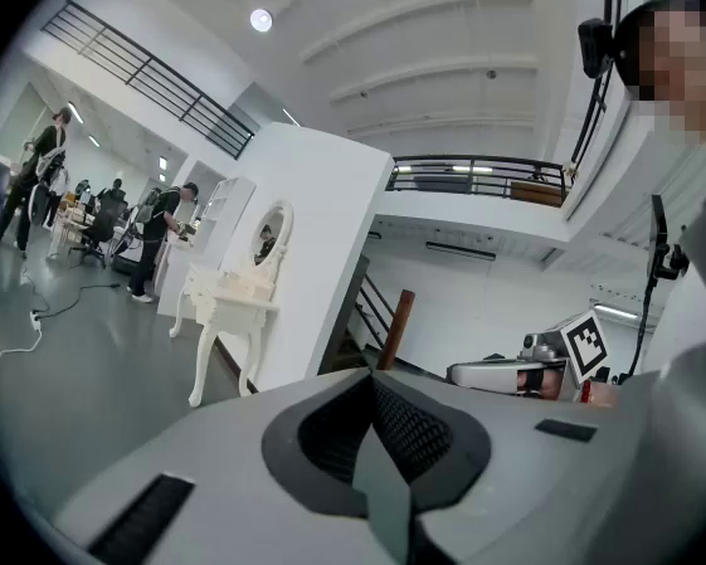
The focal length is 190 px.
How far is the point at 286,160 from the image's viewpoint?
1.949 m

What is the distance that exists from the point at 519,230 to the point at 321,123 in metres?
5.691

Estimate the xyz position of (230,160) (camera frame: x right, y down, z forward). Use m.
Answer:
(-2.668, -2.549, 3.275)

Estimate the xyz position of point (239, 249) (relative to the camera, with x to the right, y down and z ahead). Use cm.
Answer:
(-124.6, -34.5, 192.6)

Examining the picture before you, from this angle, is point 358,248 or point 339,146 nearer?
point 358,248

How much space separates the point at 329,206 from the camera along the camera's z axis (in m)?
1.296

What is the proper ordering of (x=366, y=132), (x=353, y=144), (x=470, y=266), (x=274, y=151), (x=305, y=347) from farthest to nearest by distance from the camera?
(x=366, y=132), (x=470, y=266), (x=274, y=151), (x=353, y=144), (x=305, y=347)

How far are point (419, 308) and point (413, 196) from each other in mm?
1940

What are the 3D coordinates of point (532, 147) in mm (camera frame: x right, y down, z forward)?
(4281, -3249, 2746)

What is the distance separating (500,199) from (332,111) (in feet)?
17.866

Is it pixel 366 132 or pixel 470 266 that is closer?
pixel 470 266

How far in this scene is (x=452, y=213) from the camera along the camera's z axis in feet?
7.568

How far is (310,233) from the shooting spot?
1330 mm

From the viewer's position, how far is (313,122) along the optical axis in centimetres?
434.0

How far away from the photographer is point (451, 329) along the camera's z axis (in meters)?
2.927

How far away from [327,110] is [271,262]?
18.840 ft

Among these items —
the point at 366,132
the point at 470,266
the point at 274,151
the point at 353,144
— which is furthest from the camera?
the point at 366,132

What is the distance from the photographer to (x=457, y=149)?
4014 millimetres

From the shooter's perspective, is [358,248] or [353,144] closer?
[358,248]

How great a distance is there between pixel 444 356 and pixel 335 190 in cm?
299.6

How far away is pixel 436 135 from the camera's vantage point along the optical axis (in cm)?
393.6

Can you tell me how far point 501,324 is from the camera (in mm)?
2503

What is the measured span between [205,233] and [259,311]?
1945mm
